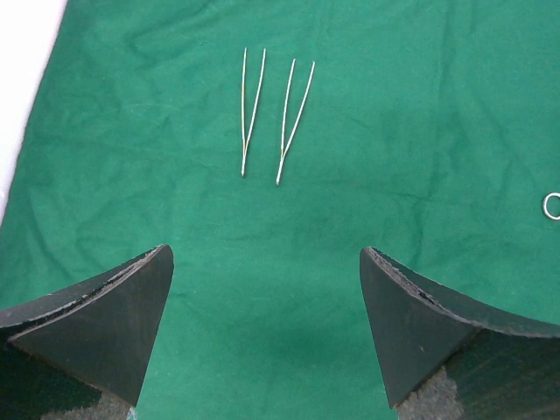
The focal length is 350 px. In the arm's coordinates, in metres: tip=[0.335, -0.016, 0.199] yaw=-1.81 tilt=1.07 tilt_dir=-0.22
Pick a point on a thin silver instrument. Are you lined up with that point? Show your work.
Thin silver instrument: at (246, 137)
Going straight down, the gripper lands at: (283, 266)
Gap right in the picture ≈ -0.037 m
Gap up in the picture ≈ 0.128 m
Picture right, in the arm's axes = (cos(yaw), sin(yaw)) = (cos(-1.81), sin(-1.81)) = (-0.237, -0.972)
Picture up, in the arm's axes = (-sin(yaw), cos(yaw)) = (0.972, -0.237)
Move = gap right × picture right + gap up × picture up = -0.037 × (-0.237, -0.972) + 0.128 × (0.972, -0.237) = (0.133, 0.006) m
Goal = tip + move = (0.335, -0.016) + (0.133, 0.006) = (0.468, -0.010) m
Length of the move = √(0.133² + 0.006²) = 0.133 m
Lined up (within 0.02 m)? 0.133 ≥ 0.02, so no
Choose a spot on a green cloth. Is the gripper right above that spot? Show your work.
Green cloth: at (423, 157)
Going straight down, the gripper lands at: (283, 266)
Gap right in the picture ≈ 0.137 m
Gap up in the picture ≈ 0.105 m
Picture right, in the arm's axes = (cos(yaw), sin(yaw)) = (cos(-1.81), sin(-1.81)) = (-0.237, -0.972)
Picture up, in the arm's axes = (-sin(yaw), cos(yaw)) = (0.972, -0.237)
Move = gap right × picture right + gap up × picture up = 0.137 × (-0.237, -0.972) + 0.105 × (0.972, -0.237) = (0.070, -0.158) m
Goal = tip + move = (0.335, -0.016) + (0.070, -0.158) = (0.405, -0.174) m
Length of the move = √(0.070² + (-0.158)²) = 0.173 m
Lined up (within 0.02 m)? 0.173 ≥ 0.02, so no
